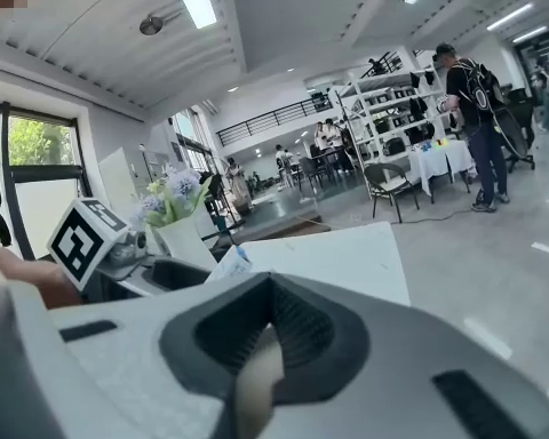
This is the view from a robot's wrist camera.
- Checking: how far is point column 229, row 218 from my camera right now, in metres? Leave out the unit.
= 3.80
- Is point column 358, row 90 more than 0.8 m from where the picture was taken?
= Yep.
- How far off is point column 132, row 152 from whoever took this picture, in metres? Leave out the unit.
= 1.47
- camera to point column 382, row 217 distance pls
Give it in metres. Leave out the unit.
= 2.08
- Estimate depth: point column 182, row 57. Give it in metres. Leave out the unit.
= 1.49
- Which one is more distant from the lens: point column 372, row 277 or point column 411, row 157?
= point column 411, row 157
